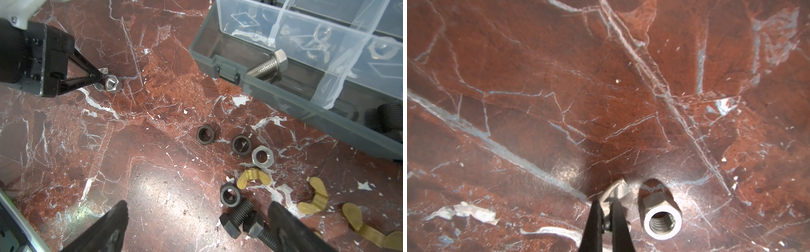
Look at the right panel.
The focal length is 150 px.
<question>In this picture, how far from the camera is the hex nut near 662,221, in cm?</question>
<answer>10.0</answer>
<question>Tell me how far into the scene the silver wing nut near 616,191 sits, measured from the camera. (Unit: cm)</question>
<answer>10.1</answer>
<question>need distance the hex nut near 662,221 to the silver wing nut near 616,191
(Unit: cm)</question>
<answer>3.7</answer>
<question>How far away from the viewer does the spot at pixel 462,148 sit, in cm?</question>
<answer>10.1</answer>
